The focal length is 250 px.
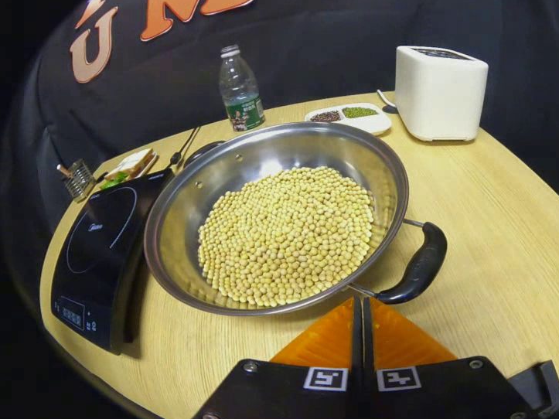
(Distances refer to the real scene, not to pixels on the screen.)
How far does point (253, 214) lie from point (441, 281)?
200 millimetres

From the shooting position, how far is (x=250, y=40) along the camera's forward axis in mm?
499

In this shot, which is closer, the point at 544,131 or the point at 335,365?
the point at 335,365

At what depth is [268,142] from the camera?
30.6 centimetres

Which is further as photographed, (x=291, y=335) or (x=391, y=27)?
(x=391, y=27)

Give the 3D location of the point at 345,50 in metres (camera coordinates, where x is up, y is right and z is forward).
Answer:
(0.470, 0.135, 0.507)

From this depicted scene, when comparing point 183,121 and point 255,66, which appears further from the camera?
point 183,121

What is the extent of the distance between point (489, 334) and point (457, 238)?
0.365 ft

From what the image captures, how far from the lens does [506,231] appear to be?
6.60 inches

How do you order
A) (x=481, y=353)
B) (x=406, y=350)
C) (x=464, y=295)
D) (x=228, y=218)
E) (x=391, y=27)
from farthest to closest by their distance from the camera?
1. (x=391, y=27)
2. (x=228, y=218)
3. (x=464, y=295)
4. (x=481, y=353)
5. (x=406, y=350)

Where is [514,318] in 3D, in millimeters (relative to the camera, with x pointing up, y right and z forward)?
(-108, 170, 109)

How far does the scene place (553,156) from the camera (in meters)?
0.322

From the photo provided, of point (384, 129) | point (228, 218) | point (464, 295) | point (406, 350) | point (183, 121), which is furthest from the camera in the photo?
point (183, 121)

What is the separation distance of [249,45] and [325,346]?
2.264 feet

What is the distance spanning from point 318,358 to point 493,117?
0.797m

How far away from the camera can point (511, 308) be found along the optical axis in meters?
0.117

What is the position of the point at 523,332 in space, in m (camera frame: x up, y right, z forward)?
(-0.120, 0.172, 0.097)

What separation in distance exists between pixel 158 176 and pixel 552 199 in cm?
55.1

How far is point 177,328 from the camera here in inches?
7.98

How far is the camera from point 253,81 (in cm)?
33.5

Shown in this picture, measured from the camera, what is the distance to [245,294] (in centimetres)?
20.2

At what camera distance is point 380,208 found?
0.693ft

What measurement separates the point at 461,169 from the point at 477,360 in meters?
0.290
